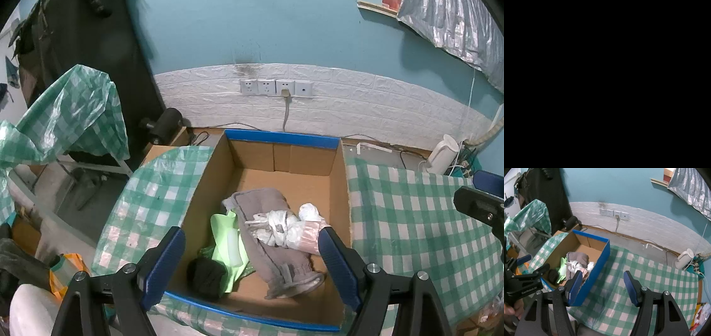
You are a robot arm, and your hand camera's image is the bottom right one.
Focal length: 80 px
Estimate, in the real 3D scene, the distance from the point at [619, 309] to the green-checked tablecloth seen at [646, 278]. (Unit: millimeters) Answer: 189 mm
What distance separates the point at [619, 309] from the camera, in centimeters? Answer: 27.3 cm
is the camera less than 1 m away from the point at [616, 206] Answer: yep
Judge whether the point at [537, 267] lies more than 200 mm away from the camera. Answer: yep
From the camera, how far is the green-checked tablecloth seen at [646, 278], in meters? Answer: 0.351 m
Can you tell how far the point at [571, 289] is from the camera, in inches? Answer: 2.9 in
